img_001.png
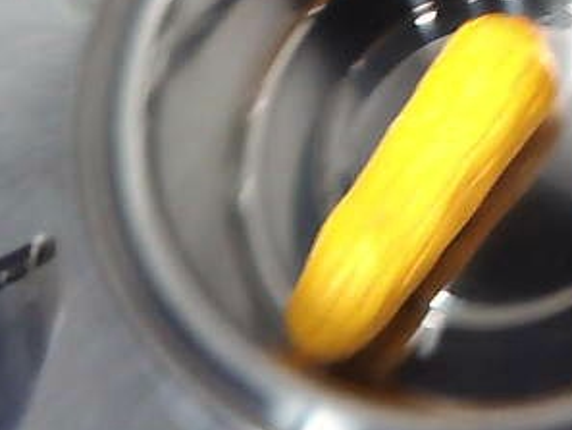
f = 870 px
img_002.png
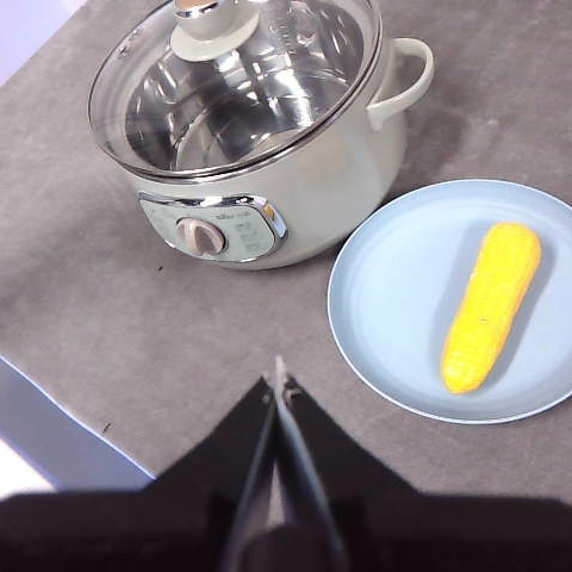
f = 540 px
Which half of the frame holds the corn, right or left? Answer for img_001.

right

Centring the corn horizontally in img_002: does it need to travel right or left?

left

